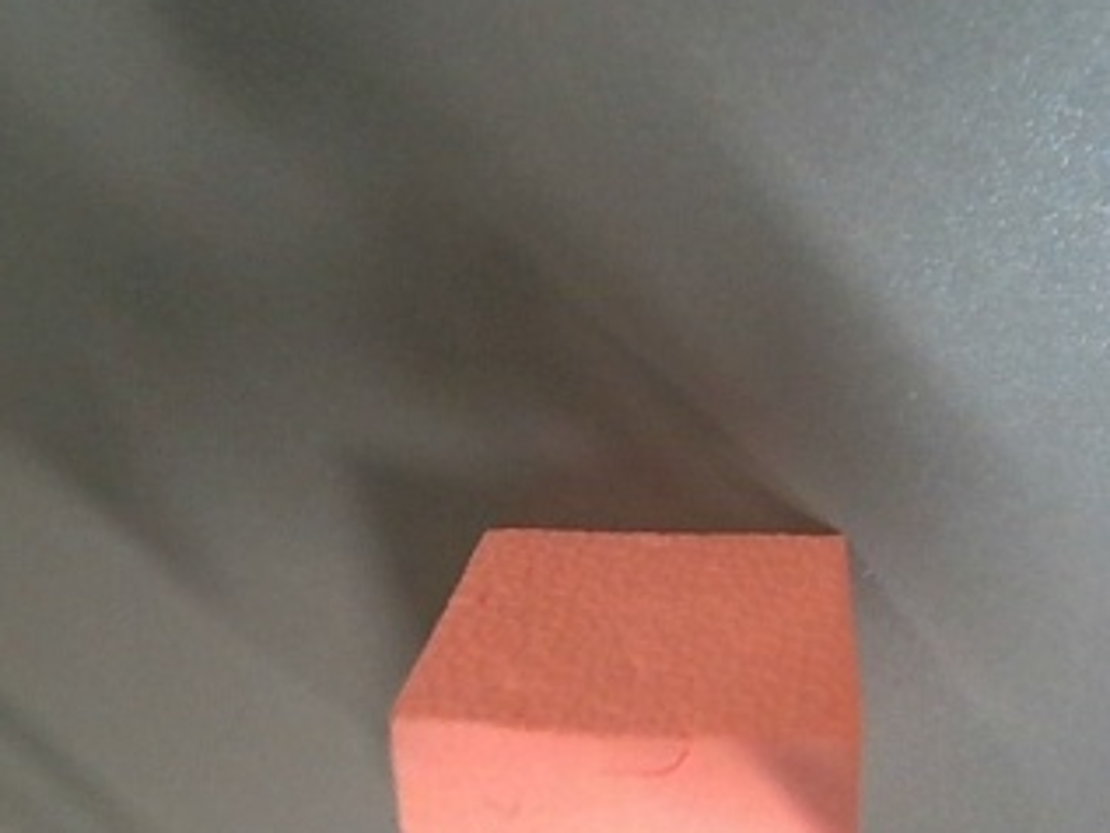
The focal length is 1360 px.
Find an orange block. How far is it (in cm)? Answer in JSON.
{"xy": [628, 705], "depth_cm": 17.7}
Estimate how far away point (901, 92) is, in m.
0.196
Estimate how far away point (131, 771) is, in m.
0.252
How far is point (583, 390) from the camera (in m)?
0.217
